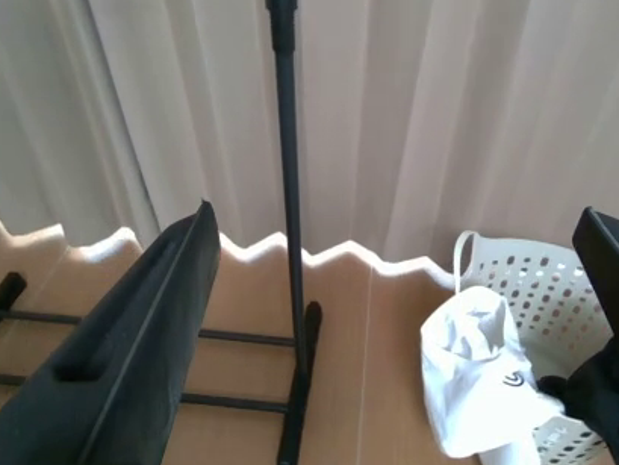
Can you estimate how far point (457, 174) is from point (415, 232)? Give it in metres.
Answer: It's about 0.203m.
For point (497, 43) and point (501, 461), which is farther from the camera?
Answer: It would be point (497, 43).
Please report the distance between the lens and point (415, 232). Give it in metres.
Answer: Close to 1.262m.
